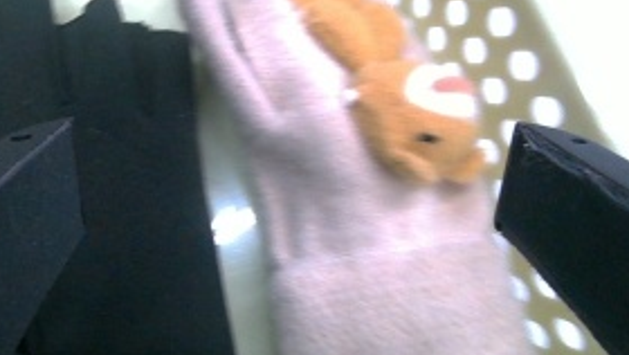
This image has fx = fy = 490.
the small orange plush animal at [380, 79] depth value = 15 cm
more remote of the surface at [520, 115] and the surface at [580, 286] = the surface at [520, 115]
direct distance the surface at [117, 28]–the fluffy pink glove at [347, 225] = 11 cm
